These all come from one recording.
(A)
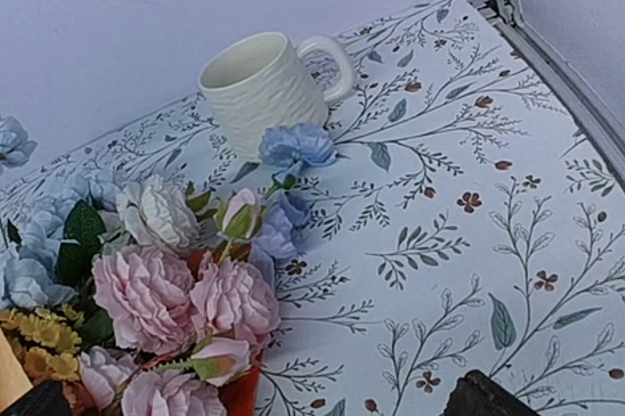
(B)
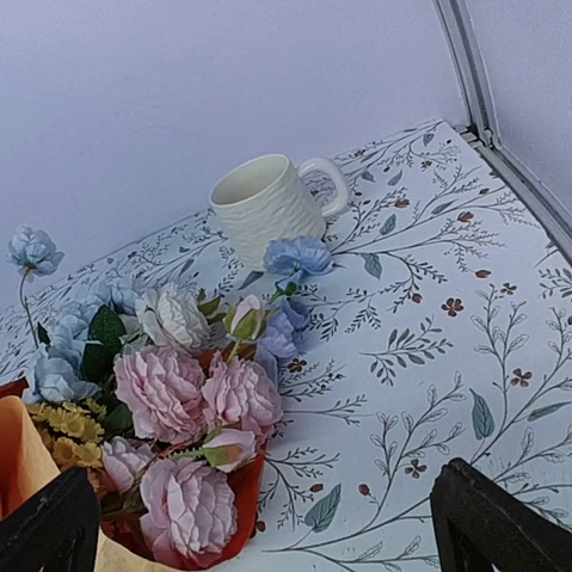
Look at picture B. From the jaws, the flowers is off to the left as seen in the photo.
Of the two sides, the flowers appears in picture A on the left.
